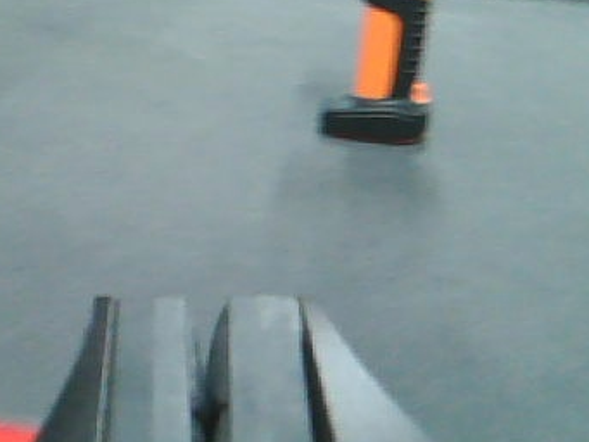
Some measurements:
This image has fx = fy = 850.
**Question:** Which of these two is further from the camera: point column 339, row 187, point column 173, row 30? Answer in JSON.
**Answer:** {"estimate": "point column 173, row 30"}

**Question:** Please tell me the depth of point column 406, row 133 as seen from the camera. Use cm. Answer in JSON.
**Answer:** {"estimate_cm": 59.0}

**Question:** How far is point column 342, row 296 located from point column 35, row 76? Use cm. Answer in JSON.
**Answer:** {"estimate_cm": 37.0}

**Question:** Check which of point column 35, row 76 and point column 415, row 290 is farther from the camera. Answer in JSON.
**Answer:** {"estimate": "point column 35, row 76"}

